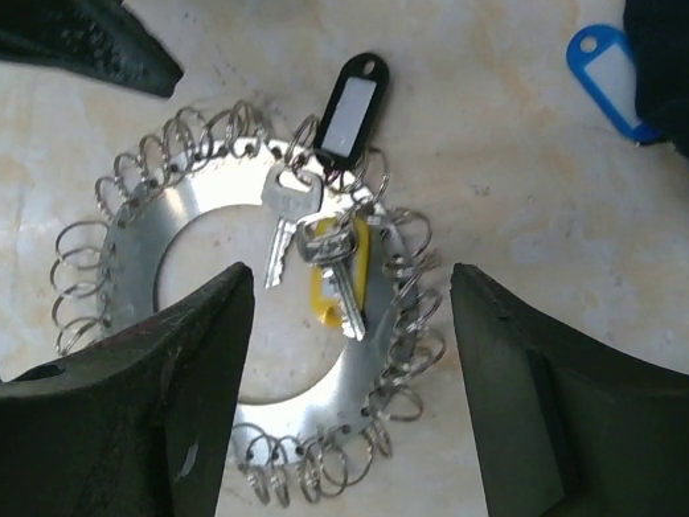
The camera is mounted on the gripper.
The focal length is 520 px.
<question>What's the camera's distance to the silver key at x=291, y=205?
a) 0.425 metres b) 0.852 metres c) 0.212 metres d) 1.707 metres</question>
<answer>c) 0.212 metres</answer>
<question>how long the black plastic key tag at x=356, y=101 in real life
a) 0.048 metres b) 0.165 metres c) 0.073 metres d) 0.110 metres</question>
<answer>a) 0.048 metres</answer>
